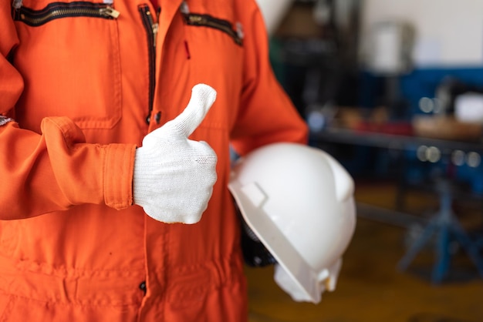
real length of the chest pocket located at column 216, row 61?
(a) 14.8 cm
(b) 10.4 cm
a
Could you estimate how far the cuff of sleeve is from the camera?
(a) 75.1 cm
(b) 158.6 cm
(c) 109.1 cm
a
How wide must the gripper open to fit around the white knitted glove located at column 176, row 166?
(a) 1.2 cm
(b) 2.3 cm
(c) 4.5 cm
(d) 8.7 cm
d
